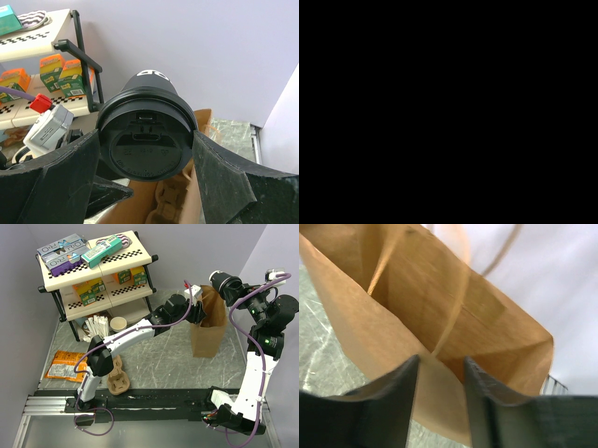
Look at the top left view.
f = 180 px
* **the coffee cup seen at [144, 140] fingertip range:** 0.6 centimeters.
